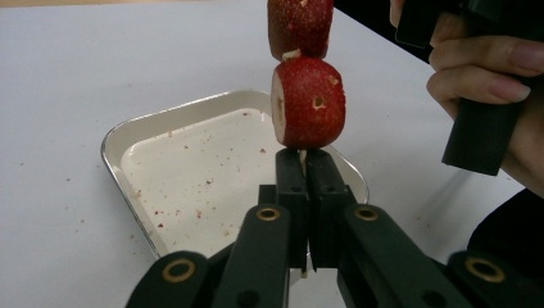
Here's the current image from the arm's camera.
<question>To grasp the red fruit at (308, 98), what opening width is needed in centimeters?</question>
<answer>2.4</answer>
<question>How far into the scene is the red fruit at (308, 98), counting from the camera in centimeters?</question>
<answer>8.6</answer>
